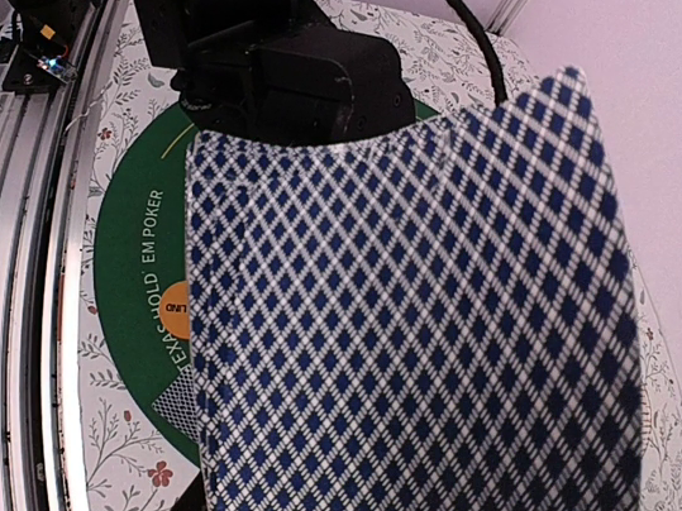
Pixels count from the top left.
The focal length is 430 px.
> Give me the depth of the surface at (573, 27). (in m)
approximately 0.604 m
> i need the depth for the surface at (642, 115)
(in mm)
approximately 513 mm
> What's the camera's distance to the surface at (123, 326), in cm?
approximately 30.0 cm
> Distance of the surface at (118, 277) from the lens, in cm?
approximately 31.5 cm
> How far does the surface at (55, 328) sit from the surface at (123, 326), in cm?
approximately 6.0 cm
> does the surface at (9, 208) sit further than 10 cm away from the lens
yes
